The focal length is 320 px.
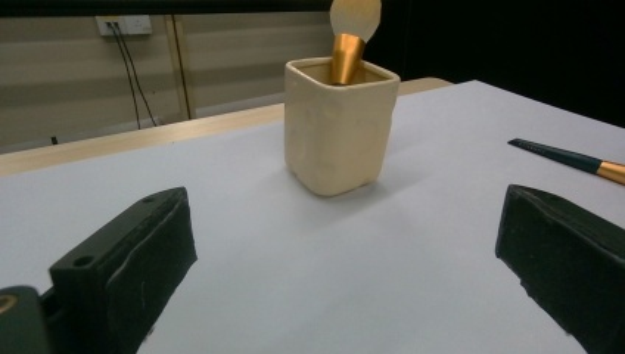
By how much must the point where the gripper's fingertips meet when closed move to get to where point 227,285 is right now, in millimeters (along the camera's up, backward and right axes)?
(-67, -105, -68)

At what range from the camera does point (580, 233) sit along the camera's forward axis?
0.218ft

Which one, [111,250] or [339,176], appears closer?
[111,250]

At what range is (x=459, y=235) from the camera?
0.895ft

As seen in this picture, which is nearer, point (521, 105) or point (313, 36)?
point (521, 105)

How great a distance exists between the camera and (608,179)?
14.32 inches

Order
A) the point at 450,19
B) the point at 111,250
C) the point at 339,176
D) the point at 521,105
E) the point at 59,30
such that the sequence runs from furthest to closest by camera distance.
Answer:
the point at 450,19
the point at 59,30
the point at 521,105
the point at 339,176
the point at 111,250

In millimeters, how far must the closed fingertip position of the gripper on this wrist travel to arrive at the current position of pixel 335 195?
191

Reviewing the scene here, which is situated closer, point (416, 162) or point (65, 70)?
point (416, 162)

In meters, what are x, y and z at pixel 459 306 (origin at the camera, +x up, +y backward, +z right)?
(-0.088, -0.216, 0.099)

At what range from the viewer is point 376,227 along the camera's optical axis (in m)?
0.275

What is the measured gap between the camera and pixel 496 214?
300mm

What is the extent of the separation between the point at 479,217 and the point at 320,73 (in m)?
0.202

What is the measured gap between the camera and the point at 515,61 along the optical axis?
1016 millimetres

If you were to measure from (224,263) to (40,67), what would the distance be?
1.257m

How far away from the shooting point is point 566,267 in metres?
0.069

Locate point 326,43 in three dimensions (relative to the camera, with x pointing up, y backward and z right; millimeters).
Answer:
(714, -1708, 71)

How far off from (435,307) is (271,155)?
226 millimetres

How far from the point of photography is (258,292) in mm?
215

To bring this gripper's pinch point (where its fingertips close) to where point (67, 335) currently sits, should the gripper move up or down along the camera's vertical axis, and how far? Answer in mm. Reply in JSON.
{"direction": "down", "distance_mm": 20}

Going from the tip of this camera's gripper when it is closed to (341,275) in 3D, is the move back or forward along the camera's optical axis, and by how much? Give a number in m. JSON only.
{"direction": "forward", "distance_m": 0.118}

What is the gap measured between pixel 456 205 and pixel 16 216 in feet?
1.259

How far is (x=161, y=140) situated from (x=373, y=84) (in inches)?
11.78

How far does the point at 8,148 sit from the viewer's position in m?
1.115

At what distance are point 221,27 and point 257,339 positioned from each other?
4.694 feet

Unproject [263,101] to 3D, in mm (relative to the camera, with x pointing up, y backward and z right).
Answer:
(395, -1665, -261)

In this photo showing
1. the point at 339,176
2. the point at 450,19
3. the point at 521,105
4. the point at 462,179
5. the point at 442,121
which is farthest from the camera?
the point at 450,19
